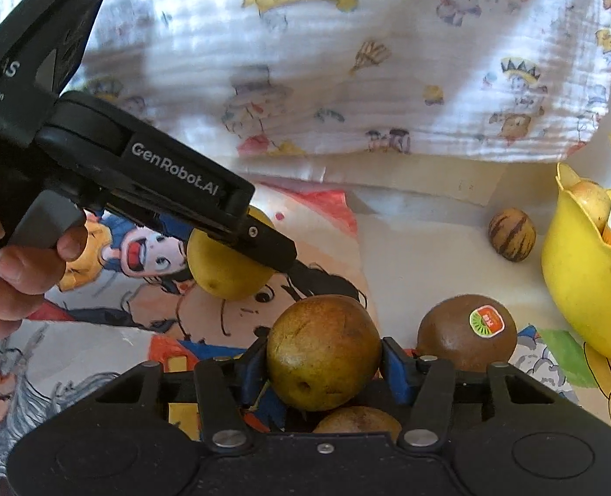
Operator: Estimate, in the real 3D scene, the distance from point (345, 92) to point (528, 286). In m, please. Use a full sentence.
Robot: The distance from point (345, 92) to point (528, 286) is 0.233 m.
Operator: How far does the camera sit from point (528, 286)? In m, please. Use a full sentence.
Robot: The distance from the camera to point (528, 286) comes out to 0.249 m.
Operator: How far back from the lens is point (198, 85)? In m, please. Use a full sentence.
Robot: Measured from the camera, point (198, 85) is 0.177 m away.
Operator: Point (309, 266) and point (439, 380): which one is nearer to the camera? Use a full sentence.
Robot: Weighing point (309, 266) against point (439, 380) for camera distance, the nearer is point (439, 380).
